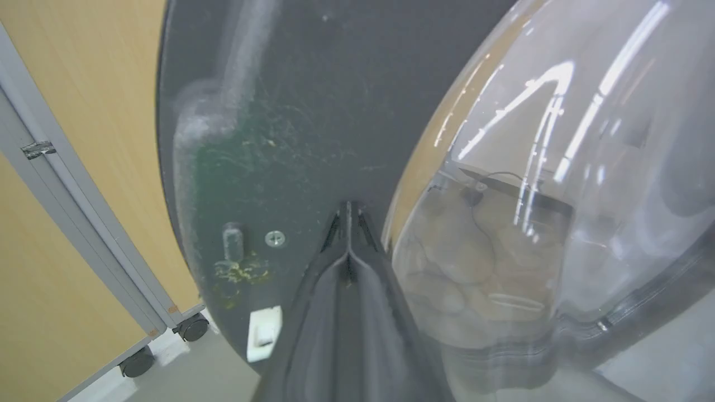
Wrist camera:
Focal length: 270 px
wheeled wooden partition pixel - (67, 168)
